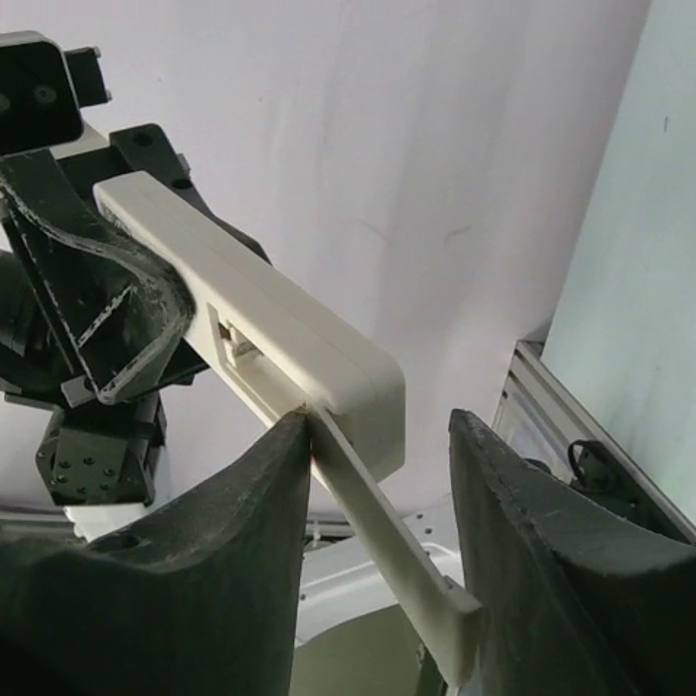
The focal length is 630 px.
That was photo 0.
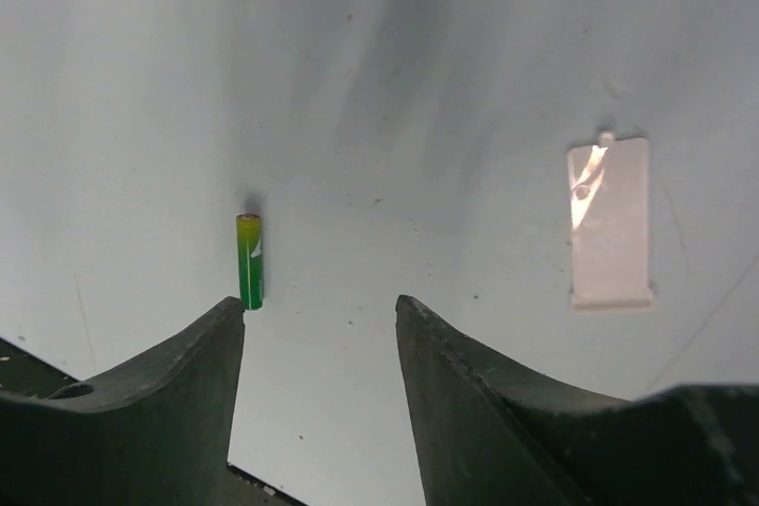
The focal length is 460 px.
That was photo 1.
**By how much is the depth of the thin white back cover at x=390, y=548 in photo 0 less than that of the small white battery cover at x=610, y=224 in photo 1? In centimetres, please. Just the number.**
4.2

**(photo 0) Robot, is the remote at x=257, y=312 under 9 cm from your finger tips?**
yes

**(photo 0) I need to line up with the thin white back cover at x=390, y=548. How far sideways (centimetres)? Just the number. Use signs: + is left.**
-0.2

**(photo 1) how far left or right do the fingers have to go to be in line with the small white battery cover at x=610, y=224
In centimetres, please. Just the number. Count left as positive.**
-10.2

